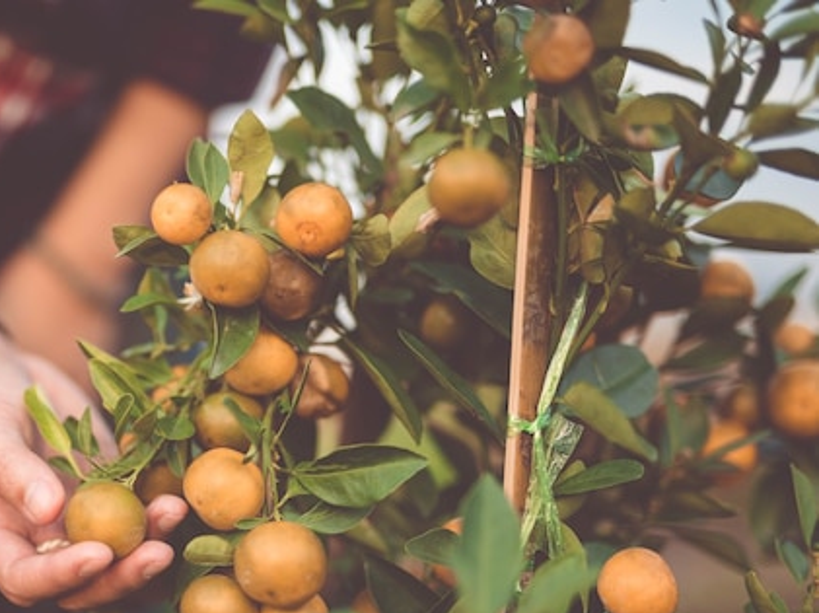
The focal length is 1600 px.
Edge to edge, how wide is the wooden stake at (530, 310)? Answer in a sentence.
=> That'd be about 1.7 cm.
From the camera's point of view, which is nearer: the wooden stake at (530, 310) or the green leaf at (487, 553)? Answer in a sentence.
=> That would be the green leaf.
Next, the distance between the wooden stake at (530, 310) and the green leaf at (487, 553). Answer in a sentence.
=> They're about 20.3 cm apart.
